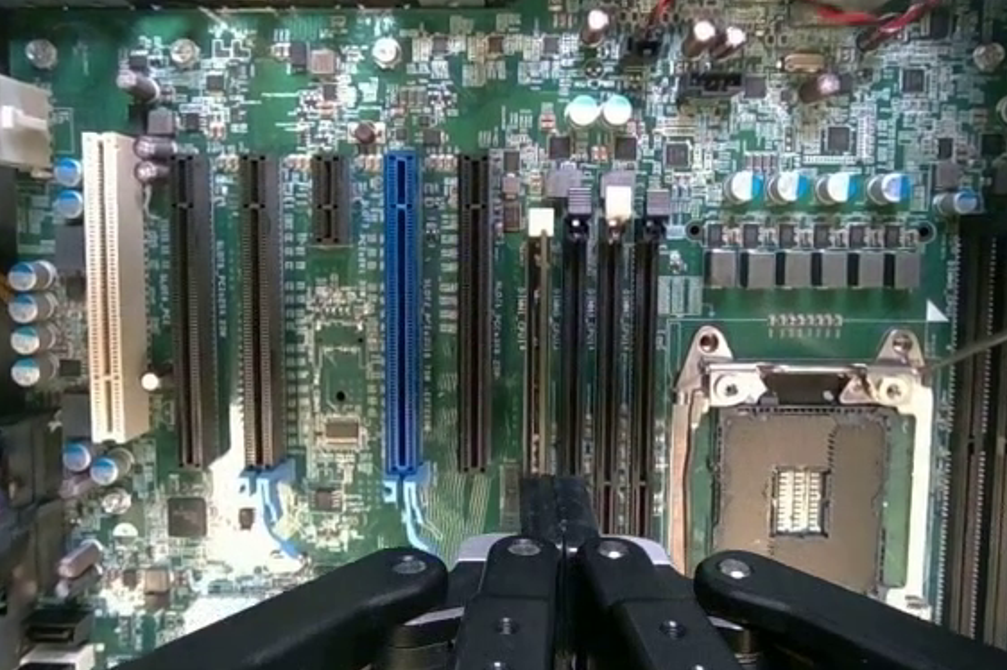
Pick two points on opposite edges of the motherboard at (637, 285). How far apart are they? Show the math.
True size ≈ 26.6 cm
Edge pixels: (58, 318), (958, 268)
Apparent size = √((958 − 58)² + (318 − 268)²) = 901 px
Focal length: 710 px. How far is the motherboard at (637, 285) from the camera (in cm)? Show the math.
Distance from the camera = focal length × true size / apparent size = 710 × 26.6 / 901 = 21.0 cm
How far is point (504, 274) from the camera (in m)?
0.21
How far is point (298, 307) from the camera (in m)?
0.21
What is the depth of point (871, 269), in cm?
19.9
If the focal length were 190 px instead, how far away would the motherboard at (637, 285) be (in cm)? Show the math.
Distance from the camera = focal length × true size / apparent size = 190 × 26.6 / 901 = 5.6 cm
